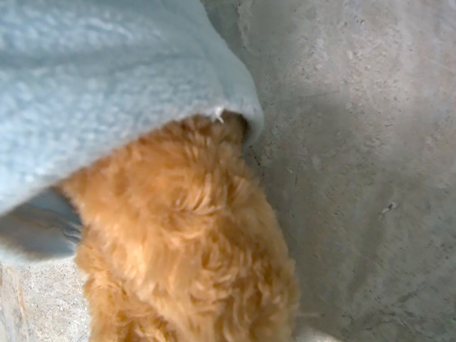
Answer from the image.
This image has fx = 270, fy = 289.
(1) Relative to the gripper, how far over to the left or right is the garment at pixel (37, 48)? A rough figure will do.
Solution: Left by 0.04 m
